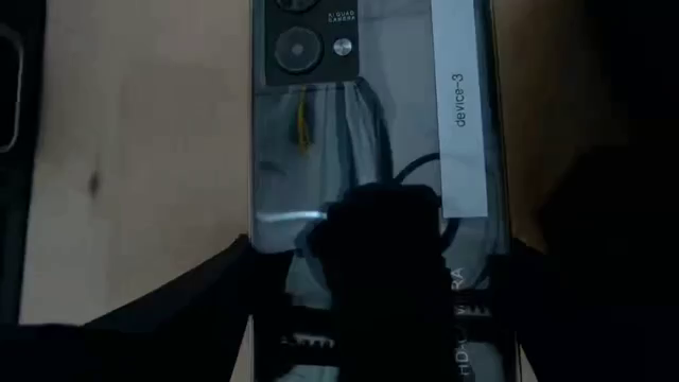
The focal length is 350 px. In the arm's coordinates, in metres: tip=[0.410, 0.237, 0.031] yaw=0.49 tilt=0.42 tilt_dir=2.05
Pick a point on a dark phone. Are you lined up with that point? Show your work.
Dark phone: at (361, 138)
Spot straight below the gripper: (376, 250)
Error right in the picture ≈ -0.006 m
Error up in the picture ≈ 0.031 m
Picture right, in the arm's axes = (cos(yaw), sin(yaw)) = (cos(0.49), sin(0.49)) = (0.882, 0.471)
Picture up, in the arm's axes = (-sin(yaw), cos(yaw)) = (-0.471, 0.882)
Move = error right * picture right + error up * picture up = -0.006 * (0.882, 0.471) + 0.031 * (-0.471, 0.882) = (-0.020, 0.025) m
Goal = tip + move = (0.410, 0.237) + (-0.020, 0.025) = (0.390, 0.262) m
Length of the move = sqrt((-0.020)^2 + 0.025^2) = 0.032 m
Lined up (within 0.02 m)? 0.032 >= 0.02, so no
